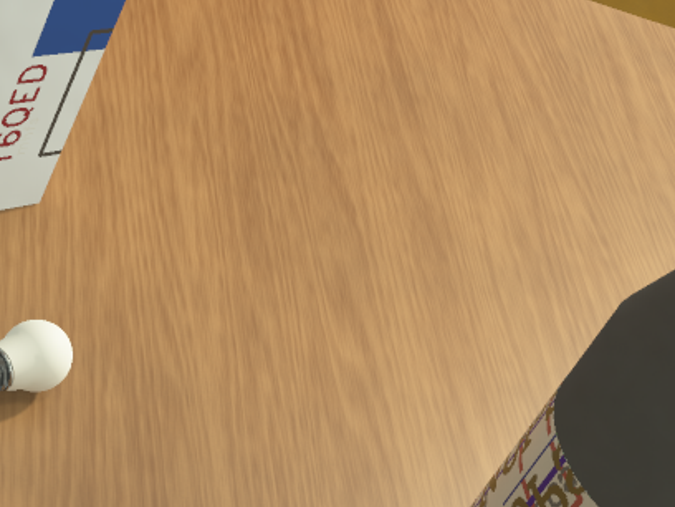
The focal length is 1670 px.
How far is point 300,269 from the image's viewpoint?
542mm

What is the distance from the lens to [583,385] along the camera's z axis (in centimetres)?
33.8

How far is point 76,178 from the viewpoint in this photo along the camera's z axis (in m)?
0.53

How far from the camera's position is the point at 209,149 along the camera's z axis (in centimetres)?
56.9

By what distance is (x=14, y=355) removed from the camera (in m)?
0.43

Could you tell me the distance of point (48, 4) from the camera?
17.52 inches
